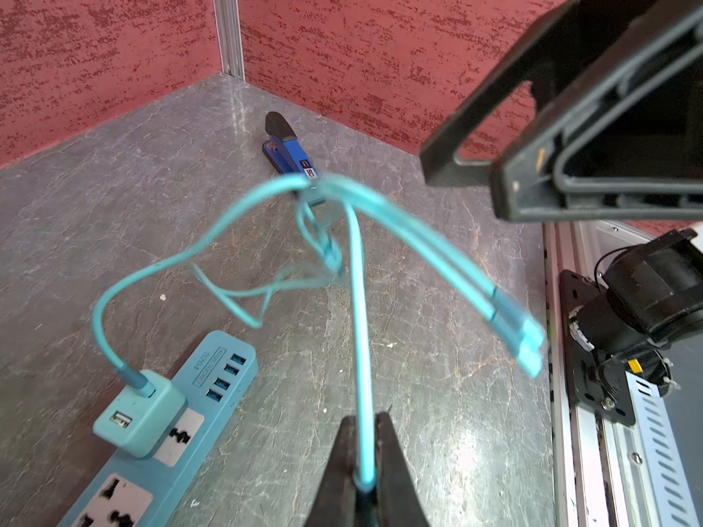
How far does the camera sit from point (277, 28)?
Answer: 60.4 cm
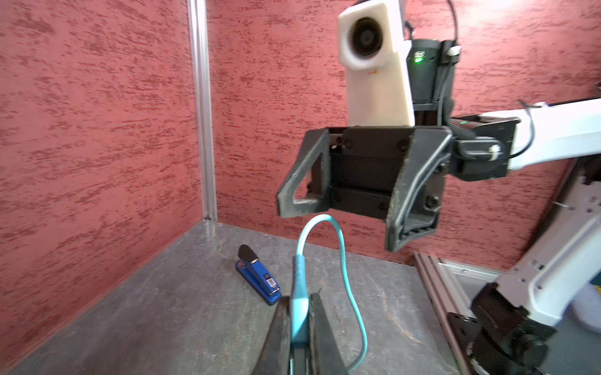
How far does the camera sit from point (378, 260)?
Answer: 63.7 cm
